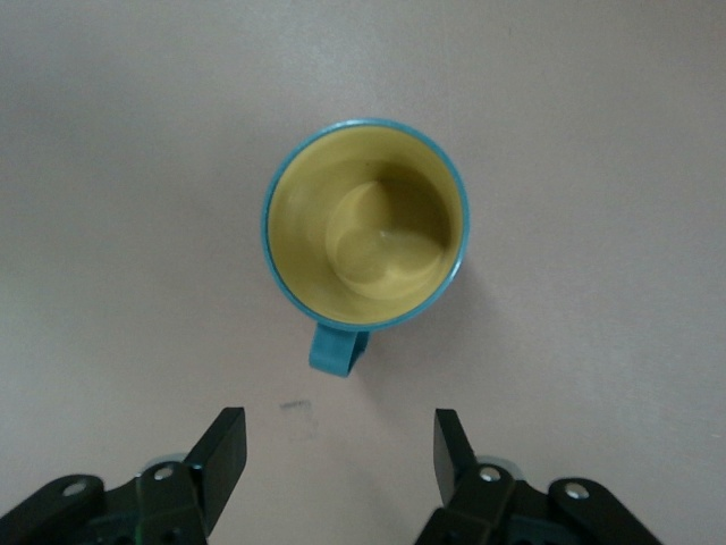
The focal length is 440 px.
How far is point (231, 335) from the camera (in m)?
0.279
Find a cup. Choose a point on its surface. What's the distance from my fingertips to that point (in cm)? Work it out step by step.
Where the fingertips would meet: pixel (339, 443), depth ~ 16.4 cm
Cup: pixel (365, 227), depth ~ 26.6 cm
Ahead = object depth - fingertip depth = 26.6 - 16.4 = 10.2 cm
Right of the fingertips ~ 1.0 cm
Down from the fingertips ~ -9.2 cm
Straight-line distance = sqrt(ahead**2 + right**2 + down**2) = sqrt(10.2**2 + 1.0**2 + (-9.2)**2) = 13.8 cm
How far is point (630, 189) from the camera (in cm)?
24.7
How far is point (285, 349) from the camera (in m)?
0.275
